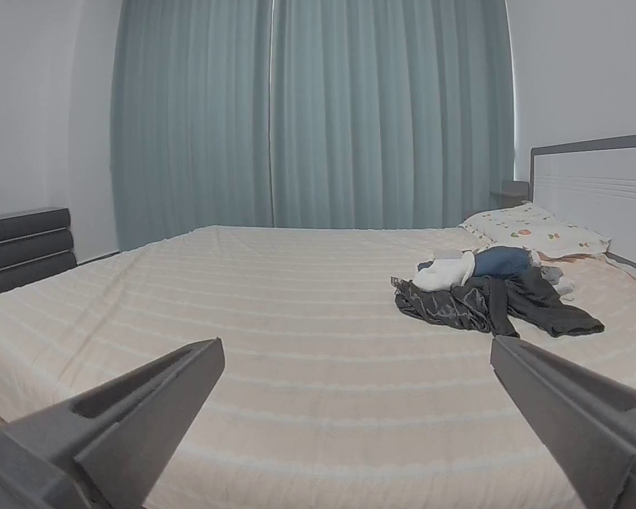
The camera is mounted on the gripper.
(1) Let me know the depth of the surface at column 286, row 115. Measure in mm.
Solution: Somewhere near 1894 millimetres.
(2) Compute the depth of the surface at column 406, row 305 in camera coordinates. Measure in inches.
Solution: Around 26.8 inches.
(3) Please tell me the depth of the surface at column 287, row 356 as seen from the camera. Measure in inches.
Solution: It's 21.7 inches away.
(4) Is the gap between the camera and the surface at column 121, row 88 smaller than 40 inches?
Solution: No.
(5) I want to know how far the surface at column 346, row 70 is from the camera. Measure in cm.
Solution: Around 171.0 centimetres.
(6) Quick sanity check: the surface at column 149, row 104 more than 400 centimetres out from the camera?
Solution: No.
